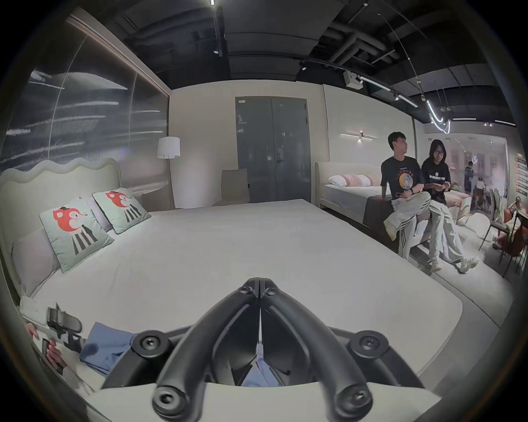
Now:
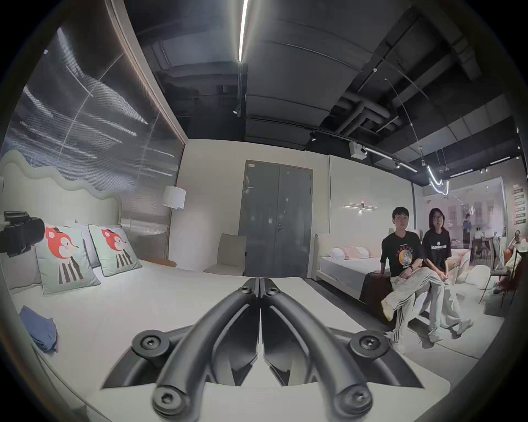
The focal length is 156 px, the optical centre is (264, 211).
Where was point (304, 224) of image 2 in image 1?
[302, 153]
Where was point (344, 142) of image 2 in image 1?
[338, 71]
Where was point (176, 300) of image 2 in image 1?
[187, 230]
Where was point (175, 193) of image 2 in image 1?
[169, 143]
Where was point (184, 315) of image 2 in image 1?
[196, 239]
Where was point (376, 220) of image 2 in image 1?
[376, 149]
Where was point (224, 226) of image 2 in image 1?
[223, 164]
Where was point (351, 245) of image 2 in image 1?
[352, 173]
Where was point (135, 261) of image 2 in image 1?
[144, 212]
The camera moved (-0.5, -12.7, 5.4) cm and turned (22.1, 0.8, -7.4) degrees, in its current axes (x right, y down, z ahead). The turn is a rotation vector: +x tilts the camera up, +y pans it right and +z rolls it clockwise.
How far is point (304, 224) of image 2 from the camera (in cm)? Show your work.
In image 1: (302, 153)
Lens distortion: small
With the camera's turn undone = (302, 153) rotated by (-22.1, -0.8, 7.4) degrees = (301, 220)
Shift in y = 220 - 224 = -4 px, too small to triangulate
Estimated depth ~ 308.1 cm
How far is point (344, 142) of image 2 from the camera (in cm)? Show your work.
In image 1: (338, 71)
Lens distortion: too large to triangulate
Estimated depth ~ 351.2 cm
